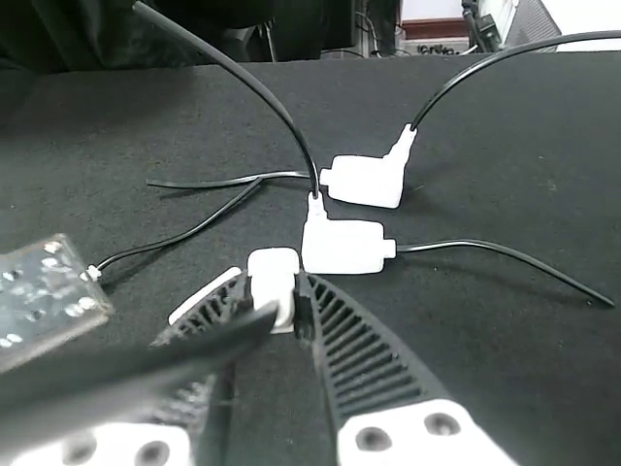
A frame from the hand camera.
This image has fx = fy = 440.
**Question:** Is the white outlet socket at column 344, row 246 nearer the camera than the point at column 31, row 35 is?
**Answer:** yes

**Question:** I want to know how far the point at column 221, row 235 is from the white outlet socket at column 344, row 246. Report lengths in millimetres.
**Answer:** ~89 mm

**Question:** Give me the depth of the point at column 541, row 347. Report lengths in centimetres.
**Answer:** Its depth is about 23.1 cm.

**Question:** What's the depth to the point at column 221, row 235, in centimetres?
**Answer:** Looks like 29.6 cm.

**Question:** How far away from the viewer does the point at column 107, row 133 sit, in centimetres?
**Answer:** It's 37.2 cm away.

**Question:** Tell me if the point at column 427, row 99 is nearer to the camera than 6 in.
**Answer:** no

